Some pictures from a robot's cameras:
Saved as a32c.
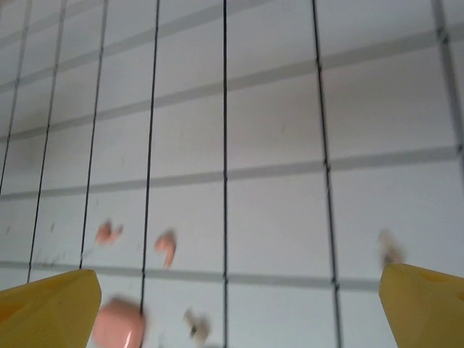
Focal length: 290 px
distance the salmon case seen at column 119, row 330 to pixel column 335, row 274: 22.0 centimeters.
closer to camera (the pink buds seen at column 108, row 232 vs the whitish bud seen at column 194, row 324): The whitish bud.
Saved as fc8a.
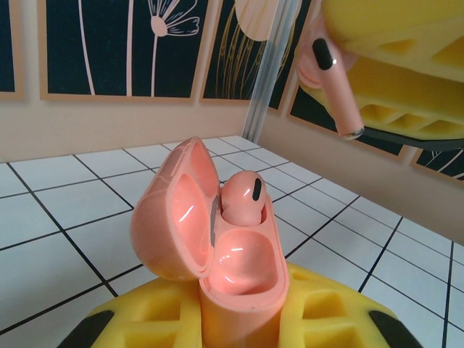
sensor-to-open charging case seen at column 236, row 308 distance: 6.0 centimeters.
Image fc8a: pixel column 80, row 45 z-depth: 45.6 centimeters.
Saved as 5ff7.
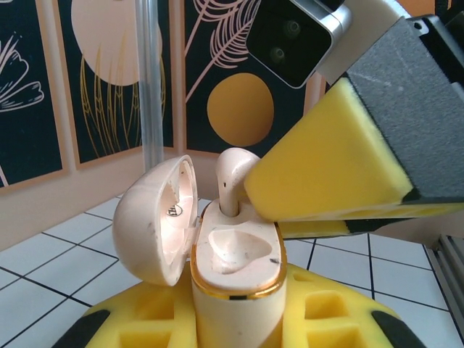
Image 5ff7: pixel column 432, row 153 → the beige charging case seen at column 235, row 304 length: 5.9 centimeters.
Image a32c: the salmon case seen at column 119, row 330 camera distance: 28.9 centimeters.
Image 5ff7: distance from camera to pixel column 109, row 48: 65.1 centimeters.
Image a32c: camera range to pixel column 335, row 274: 23.5 centimeters.
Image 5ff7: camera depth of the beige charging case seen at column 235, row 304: 5.6 centimeters.
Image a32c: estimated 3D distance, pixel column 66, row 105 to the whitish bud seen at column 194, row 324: 36.0 centimeters.
